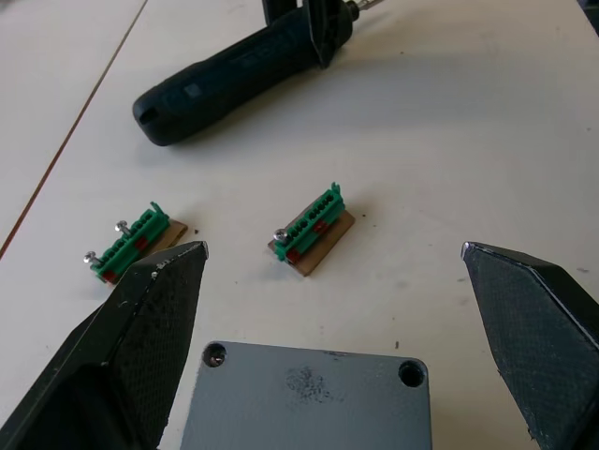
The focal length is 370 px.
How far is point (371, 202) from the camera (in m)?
0.21
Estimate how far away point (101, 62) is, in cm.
31.9
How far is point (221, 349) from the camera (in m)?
0.12
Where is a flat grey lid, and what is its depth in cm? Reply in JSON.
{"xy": [308, 404], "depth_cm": 10.8}
